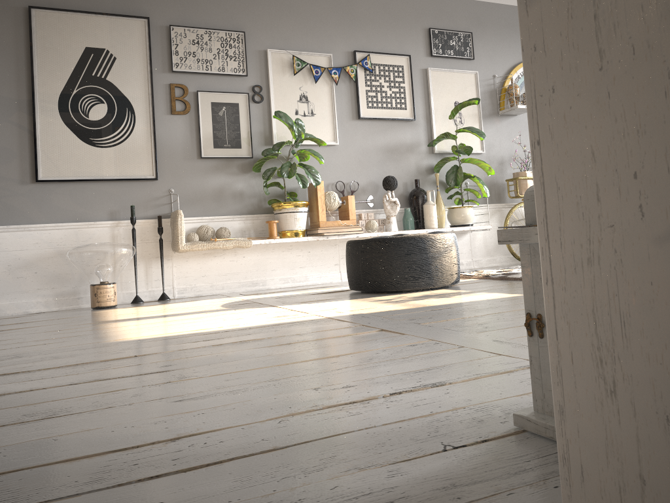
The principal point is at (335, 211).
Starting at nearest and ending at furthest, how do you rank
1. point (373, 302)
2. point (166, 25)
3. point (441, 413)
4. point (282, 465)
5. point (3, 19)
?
point (282, 465)
point (441, 413)
point (373, 302)
point (3, 19)
point (166, 25)

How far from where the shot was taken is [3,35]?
3979mm

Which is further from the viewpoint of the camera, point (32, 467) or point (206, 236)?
point (206, 236)

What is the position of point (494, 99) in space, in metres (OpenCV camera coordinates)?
(1.58, -1.11, 5.73)

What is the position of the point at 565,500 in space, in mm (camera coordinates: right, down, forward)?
(221, 277, 556)

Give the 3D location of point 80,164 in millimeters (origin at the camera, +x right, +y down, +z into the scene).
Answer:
(-1798, -338, 4094)

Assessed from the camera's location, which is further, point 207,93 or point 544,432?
point 207,93

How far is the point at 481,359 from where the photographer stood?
57.7 inches

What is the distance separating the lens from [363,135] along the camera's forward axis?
200 inches

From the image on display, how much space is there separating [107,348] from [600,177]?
199cm

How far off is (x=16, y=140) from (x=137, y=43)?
110 cm

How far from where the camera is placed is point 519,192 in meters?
5.50

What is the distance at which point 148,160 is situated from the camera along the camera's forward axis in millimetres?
4290

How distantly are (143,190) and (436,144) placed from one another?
2.64 metres

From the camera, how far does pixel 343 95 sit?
5.03 metres

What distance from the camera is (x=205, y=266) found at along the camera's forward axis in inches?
174

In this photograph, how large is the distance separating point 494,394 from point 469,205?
13.5 ft

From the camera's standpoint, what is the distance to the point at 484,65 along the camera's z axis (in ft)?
18.7

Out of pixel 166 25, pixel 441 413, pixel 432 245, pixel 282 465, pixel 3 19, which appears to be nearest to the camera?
pixel 282 465

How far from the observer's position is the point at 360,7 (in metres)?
5.17

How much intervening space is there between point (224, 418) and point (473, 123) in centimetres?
488

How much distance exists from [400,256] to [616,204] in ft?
9.68

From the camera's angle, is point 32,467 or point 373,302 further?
point 373,302
